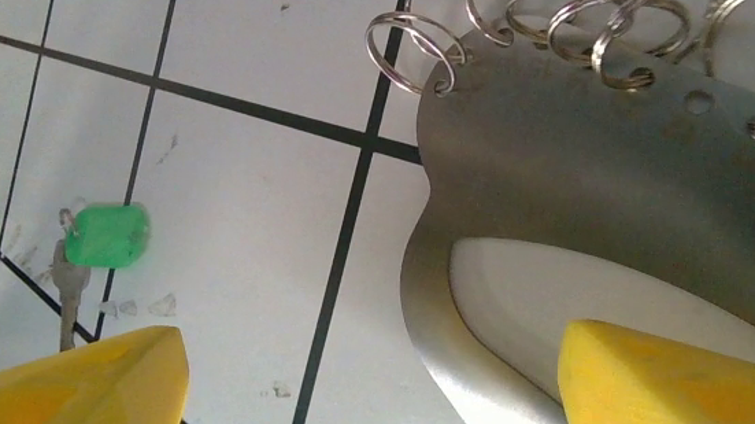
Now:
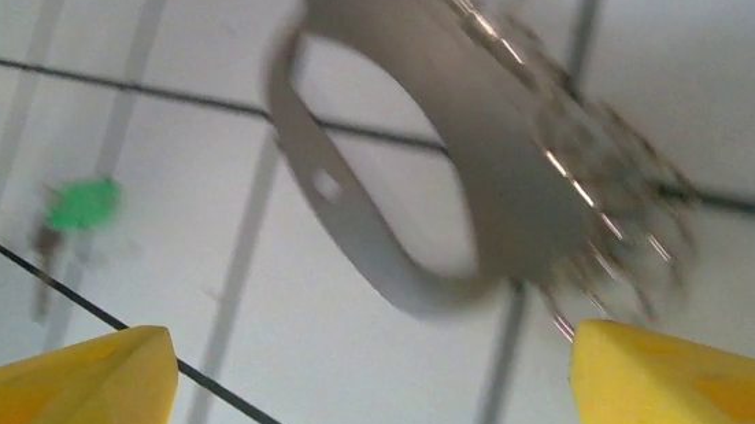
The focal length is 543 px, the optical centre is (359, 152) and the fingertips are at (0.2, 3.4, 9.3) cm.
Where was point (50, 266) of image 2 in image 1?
[71, 304]
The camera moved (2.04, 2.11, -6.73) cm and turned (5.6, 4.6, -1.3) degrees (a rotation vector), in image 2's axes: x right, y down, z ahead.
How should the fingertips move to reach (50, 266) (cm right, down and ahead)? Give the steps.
Match in image 1: (71, 304)
Lens distortion: small
Without the rotation = (71, 304) rotated by (-5.6, -4.6, 1.3) degrees = (-3, 364)
Disparity in y = 364 - 266 = 98 px
Pixels from centre = 364 - 152 = 212 px
Depth = (focal length · move down - pixels from centre · move ahead) / disparity = (543 · 2.11 - 212 · (-6.73)) / 98 = (1145.73 - (-1426.76)) / 98 = 2572.49 / 98 = 26.2 cm
Right of the camera ≈ -15.1 cm
Down from the camera ≈ 5.6 cm
Offset = (right, down, depth) - fingertips = (-15.1, 5.6, 26.2) - (0.2, 3.4, 9.3) = (-15.3, 2.2, 16.9) cm
Between the fingers? no
